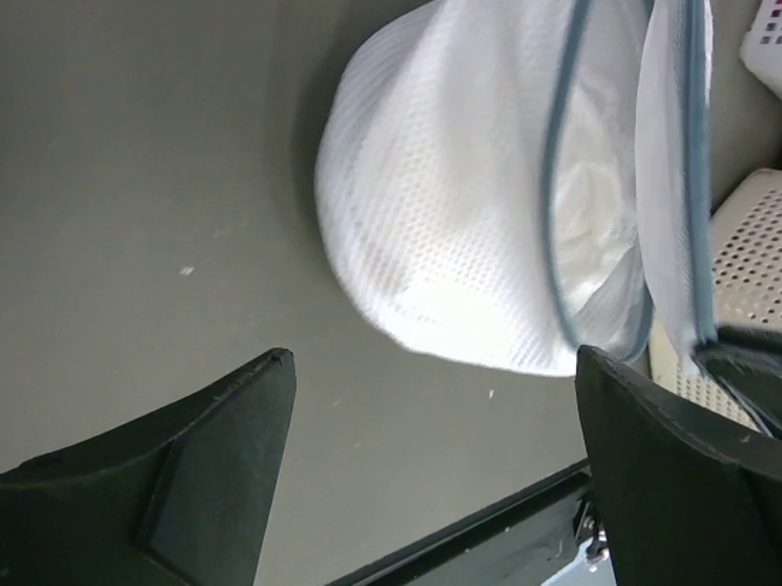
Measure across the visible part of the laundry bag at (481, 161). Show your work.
Real span ≈ 13.8 cm
Opposite edges: (318, 163), (705, 160)
Span in the image = √((705 - 318)² + (163 - 160)²) = 387 px
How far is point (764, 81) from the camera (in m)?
0.492
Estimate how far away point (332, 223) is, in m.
0.225
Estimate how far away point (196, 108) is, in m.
0.208
